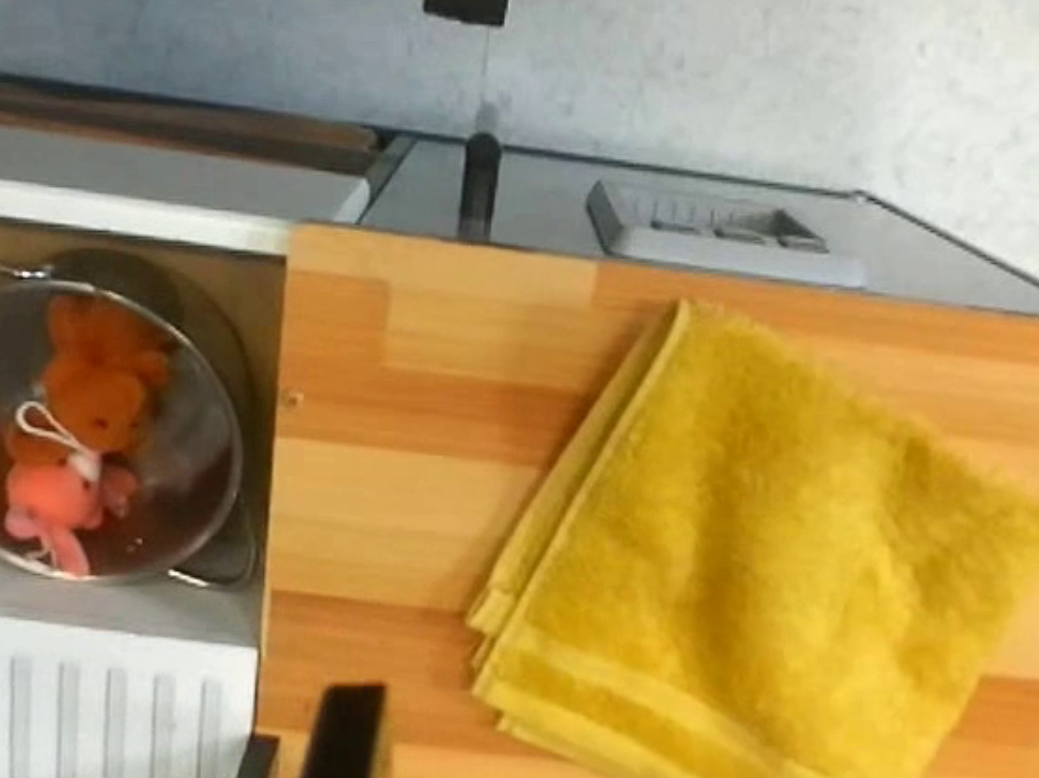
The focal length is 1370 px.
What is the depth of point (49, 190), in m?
0.474
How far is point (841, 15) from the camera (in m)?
0.975
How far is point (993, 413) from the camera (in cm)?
48.7
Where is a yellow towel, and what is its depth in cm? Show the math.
Pixel: (764, 568)
Endpoints: (548, 476), (951, 722)
Span in the image = √((951 - 548)² + (722 - 476)²) = 472 px
True span ≈ 17.3 cm
Distance = focal length · true span / span in the image = 1370 · 17.3 / 472 = 50.2 cm
